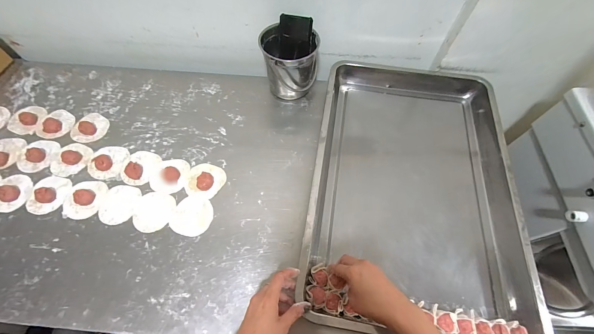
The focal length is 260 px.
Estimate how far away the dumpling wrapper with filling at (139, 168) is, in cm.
57.4
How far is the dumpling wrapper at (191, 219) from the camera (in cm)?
53.0
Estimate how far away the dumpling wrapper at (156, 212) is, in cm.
53.2
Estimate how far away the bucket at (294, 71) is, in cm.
64.8
